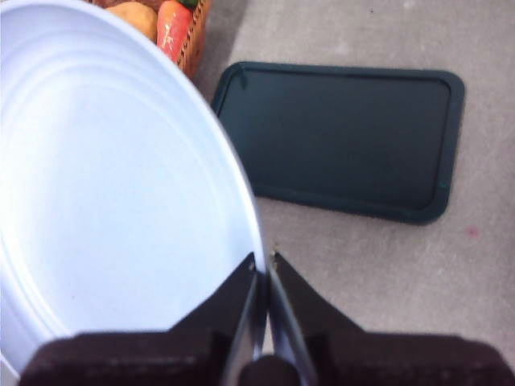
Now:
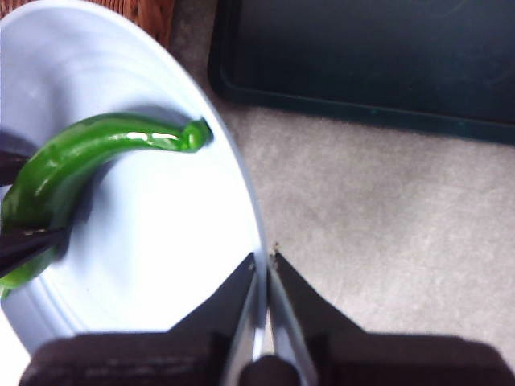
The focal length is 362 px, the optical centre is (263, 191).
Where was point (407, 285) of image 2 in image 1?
hidden
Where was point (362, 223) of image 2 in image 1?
hidden
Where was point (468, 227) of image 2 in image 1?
[349, 263]
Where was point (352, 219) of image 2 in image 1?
hidden
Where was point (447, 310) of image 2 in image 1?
hidden
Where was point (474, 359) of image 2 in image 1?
on the gripper
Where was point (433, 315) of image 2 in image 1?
hidden
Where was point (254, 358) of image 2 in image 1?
moved
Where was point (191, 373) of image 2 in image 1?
on the gripper
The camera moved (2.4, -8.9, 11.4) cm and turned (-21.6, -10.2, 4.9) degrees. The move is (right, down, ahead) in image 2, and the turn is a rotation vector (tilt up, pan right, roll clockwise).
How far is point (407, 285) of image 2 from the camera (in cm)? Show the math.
Match in image 1: hidden, so can't triangulate
Depth ≈ 22.3 cm
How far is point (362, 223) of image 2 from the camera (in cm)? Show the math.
Match in image 1: hidden, so can't triangulate
Depth ≈ 23.4 cm
